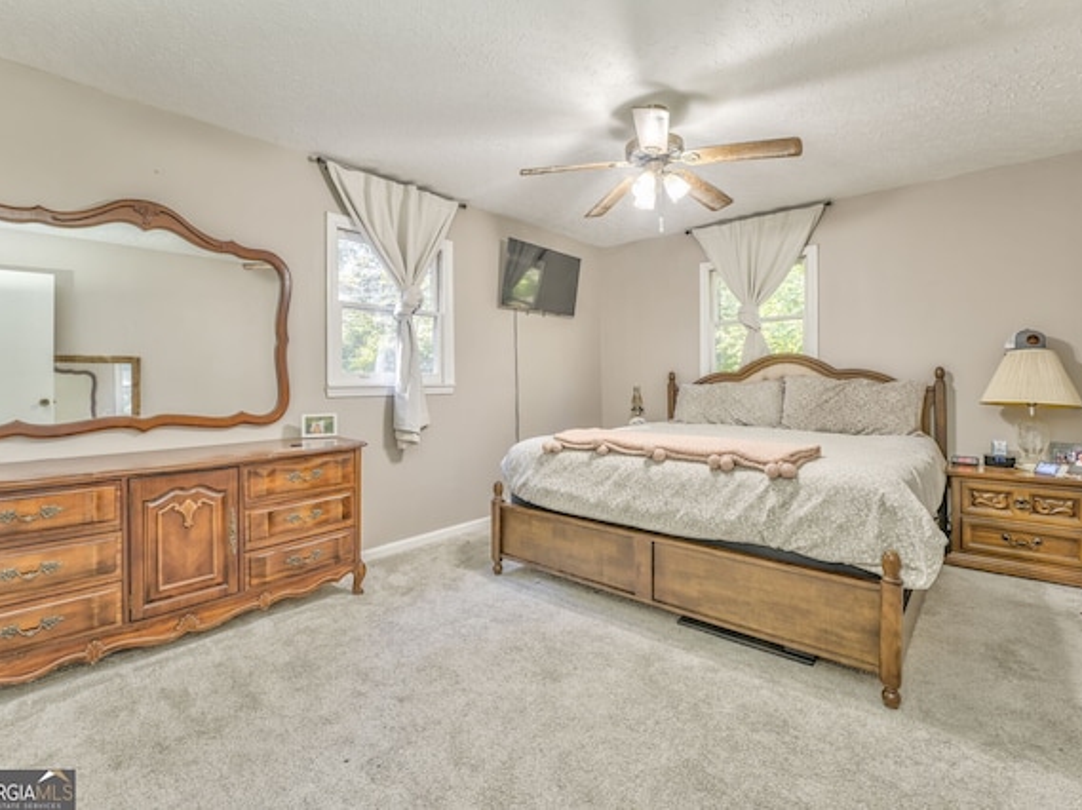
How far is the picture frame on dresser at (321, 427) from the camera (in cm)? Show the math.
Endpoints: (300, 425), (337, 425)
Actual size: about 22.4 cm
Apparent size = 337 - 300 = 37 px
Focal length: about 540 px
Distance = focal length * actual size / apparent size = 540 * 22.4 / 37 = 326.9 cm
